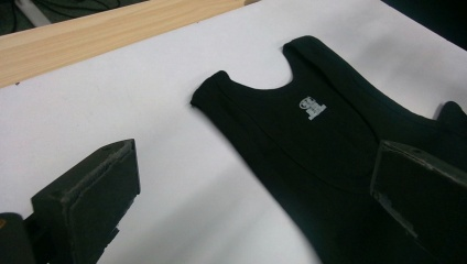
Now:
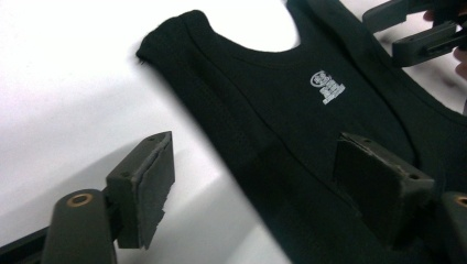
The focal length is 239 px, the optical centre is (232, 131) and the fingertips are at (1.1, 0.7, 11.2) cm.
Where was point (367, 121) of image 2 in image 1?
[342, 128]
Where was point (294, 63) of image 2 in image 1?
[288, 94]
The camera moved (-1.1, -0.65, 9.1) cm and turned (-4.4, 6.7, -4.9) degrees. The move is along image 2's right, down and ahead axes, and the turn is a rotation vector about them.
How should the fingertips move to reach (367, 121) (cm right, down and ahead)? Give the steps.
Same point in image 1: (342, 128)
Lens distortion: small
Without the rotation = (342, 128) rotated by (4.4, -6.7, 4.9) degrees = (311, 118)
Shift in x = 311 − 367 = -56 px
Pixels from centre = 311 − 232 = 79 px
Depth = (focal length × move right − pixels from centre × move ahead) ÷ shift = (239 × (-1.1) − 79 × 9.1) ÷ (-56) = (-262.9 − 718.9) ÷ (-56) = -981.8 ÷ (-56) = 17.5 cm
Right of the camera = (x − centre x) × depth ÷ focal length = (367 − 232) × 17.5 ÷ 239 = 9.9 cm
Down from the camera = (y − centre y) × depth ÷ focal length = (121 − 131) × 17.5 ÷ 239 = -0.7 cm
From the fingertips = (right, down, depth) − fingertips = (9.9, -0.7, 17.5) − (1.1, 0.7, 11.2) = (8.8, -1.4, 6.3) cm
Between the fingers? no
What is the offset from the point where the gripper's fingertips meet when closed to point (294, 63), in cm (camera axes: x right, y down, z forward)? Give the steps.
Same point in image 1: (288, 94)
Lens distortion: small
Without the rotation = (288, 94) rotated by (4.4, -6.7, 4.9) degrees = (263, 80)
Shift in x = 263 − 294 = -31 px
Pixels from centre = 263 − 232 = 31 px
Depth = (focal length × move right − pixels from centre × move ahead) ÷ shift = (239 × (-1.1) − 31 × 9.1) ÷ (-31) = (-262.9 − 282.1) ÷ (-31) = -545 ÷ (-31) = 17.6 cm
Right of the camera = (x − centre x) × depth ÷ focal length = (294 − 232) × 17.6 ÷ 239 = 4.6 cm
Down from the camera = (y − centre y) × depth ÷ focal length = (63 − 131) × 17.6 ÷ 239 = -5.0 cm
From the fingertips = (right, down, depth) − fingertips = (4.6, -5.0, 17.6) − (1.1, 0.7, 11.2) = (3.5, -5.7, 6.4) cm
Between the fingers? no
